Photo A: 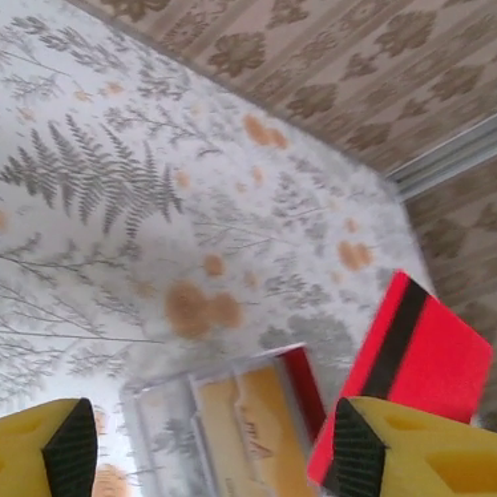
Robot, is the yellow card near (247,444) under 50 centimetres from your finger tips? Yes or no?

yes

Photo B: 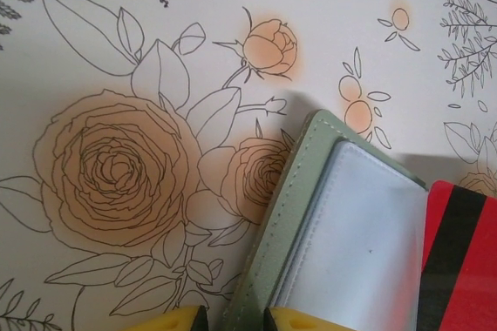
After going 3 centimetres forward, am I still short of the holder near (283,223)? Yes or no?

no

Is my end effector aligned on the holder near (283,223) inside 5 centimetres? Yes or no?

yes

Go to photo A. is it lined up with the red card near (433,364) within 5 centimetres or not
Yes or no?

no

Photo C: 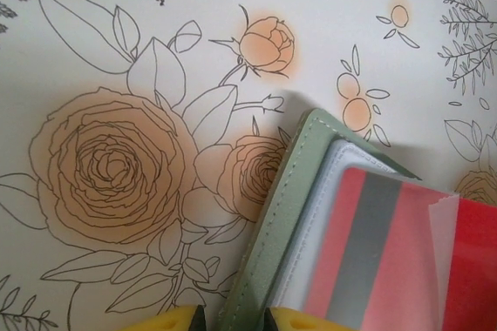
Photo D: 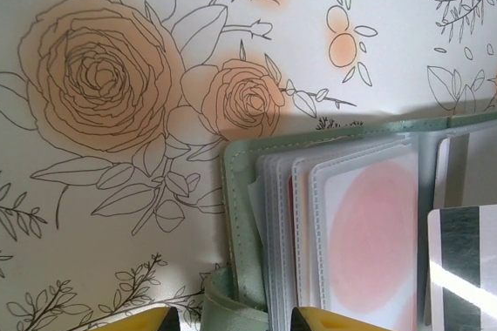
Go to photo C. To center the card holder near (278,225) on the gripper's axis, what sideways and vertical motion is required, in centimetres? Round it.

1 centimetre to the right, 2 centimetres up

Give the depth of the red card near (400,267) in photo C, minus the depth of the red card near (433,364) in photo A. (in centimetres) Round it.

-9 centimetres

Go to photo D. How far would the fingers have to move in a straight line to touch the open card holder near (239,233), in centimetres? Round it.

3 centimetres

